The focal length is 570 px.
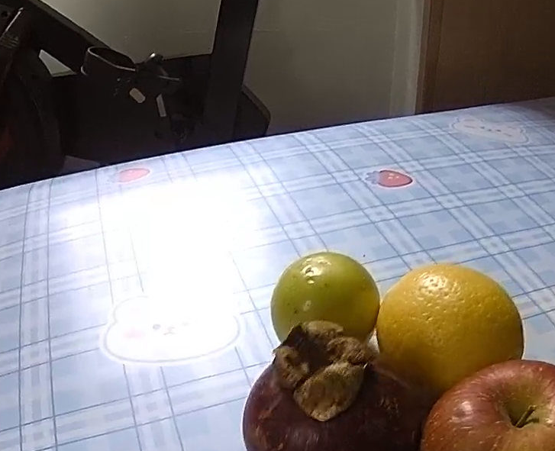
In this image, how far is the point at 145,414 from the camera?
0.22 metres

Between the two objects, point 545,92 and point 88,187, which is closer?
point 88,187

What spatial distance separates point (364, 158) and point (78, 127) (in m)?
0.81

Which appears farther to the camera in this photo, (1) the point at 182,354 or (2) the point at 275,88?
(2) the point at 275,88

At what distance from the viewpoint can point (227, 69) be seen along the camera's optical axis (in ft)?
3.13

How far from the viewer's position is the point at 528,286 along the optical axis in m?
0.29

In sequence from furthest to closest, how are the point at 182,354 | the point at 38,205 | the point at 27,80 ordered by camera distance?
the point at 27,80 → the point at 38,205 → the point at 182,354

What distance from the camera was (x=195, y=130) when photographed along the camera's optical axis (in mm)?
1019

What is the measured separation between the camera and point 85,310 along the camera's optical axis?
0.913 feet

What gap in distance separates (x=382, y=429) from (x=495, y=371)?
43 mm

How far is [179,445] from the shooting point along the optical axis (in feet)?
0.69

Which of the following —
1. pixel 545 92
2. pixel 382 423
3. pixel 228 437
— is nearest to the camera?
pixel 382 423

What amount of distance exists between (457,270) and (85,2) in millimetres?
1207

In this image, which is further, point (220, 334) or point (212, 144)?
point (212, 144)

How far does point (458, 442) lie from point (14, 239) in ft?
0.97

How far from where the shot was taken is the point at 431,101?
62.6cm

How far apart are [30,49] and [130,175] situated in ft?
2.37

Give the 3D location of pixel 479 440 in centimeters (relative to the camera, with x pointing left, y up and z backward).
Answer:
(-5.8, -5.9, -14.7)

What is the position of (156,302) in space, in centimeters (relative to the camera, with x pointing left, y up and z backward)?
(6.1, -3.8, -28.2)

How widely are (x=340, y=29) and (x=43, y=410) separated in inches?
44.03

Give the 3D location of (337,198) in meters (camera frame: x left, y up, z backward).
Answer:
(-0.038, 0.017, -0.360)

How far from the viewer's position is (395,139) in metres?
0.44

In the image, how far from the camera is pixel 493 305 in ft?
0.65
